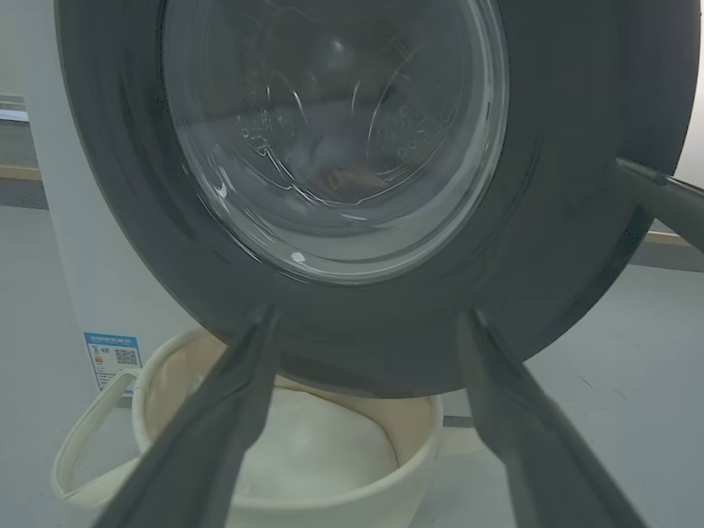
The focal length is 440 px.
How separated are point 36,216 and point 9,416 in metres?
0.725

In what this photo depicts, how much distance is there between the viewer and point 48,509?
553 millimetres

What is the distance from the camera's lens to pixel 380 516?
0.426 m

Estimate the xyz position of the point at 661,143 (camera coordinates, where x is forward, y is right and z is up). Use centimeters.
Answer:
(22.4, 16.4, 6.4)

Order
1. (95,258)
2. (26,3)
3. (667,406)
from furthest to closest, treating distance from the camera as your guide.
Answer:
(667,406) > (95,258) > (26,3)

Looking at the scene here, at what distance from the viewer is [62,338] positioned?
82.0 cm

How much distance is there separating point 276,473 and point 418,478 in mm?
185

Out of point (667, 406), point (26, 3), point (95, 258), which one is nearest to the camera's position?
point (26, 3)

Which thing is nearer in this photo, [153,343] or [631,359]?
[153,343]

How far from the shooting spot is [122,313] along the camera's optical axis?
0.592m

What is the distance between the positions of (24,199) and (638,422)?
1.541m

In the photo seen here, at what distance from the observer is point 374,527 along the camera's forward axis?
435 millimetres

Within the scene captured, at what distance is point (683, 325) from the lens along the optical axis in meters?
1.030

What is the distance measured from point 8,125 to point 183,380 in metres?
1.297

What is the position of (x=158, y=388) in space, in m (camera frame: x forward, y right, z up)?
(0.489, -0.208, -0.135)

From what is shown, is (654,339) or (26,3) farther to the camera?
(654,339)

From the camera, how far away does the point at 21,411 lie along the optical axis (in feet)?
2.229

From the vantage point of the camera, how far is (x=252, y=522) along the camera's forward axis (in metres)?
0.370

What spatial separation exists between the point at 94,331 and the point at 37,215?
81.6cm

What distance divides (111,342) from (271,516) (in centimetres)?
37.5

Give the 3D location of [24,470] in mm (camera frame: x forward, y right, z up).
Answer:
(596, -431, -273)

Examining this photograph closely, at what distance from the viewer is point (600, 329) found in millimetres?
977

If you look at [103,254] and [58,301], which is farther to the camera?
[58,301]
